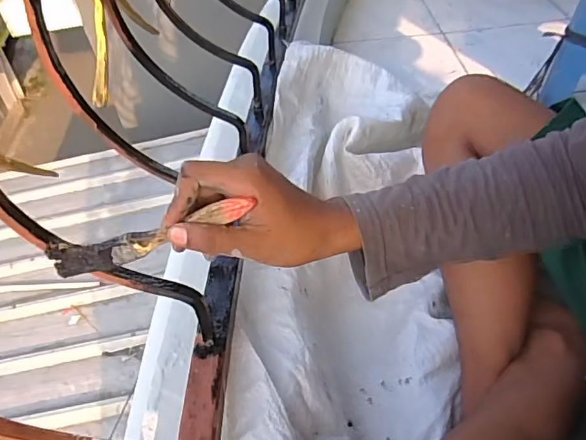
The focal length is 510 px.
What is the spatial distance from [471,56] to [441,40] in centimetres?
8.8

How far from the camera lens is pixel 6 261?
87.79 inches

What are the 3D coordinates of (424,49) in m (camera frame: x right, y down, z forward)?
(0.297, -0.384, 1.149)

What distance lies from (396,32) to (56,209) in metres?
1.92

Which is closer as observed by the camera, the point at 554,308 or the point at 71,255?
the point at 71,255

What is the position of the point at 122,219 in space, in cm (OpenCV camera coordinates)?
(-80.9, -0.2, 242.0)

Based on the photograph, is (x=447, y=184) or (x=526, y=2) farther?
(x=526, y=2)

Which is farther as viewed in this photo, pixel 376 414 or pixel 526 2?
pixel 526 2

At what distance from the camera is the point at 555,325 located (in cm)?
55.4

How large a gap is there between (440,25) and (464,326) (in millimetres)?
896

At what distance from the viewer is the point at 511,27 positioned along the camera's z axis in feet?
3.98

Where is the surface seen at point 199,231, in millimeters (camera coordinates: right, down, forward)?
(-65, 8, 355)

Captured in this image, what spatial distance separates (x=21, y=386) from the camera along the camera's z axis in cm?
183.4

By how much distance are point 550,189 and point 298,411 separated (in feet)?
0.96

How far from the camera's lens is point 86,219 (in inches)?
93.53

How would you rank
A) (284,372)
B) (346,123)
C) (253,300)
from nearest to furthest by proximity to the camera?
(284,372)
(253,300)
(346,123)

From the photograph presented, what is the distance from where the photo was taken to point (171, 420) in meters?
0.48

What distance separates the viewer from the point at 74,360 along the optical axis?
74.57 inches

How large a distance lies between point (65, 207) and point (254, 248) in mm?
2385

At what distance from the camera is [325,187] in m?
0.72

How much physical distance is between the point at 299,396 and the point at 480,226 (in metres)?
0.23

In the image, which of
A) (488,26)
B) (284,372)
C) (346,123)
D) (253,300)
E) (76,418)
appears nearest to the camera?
(284,372)

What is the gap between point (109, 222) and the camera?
2.37 m
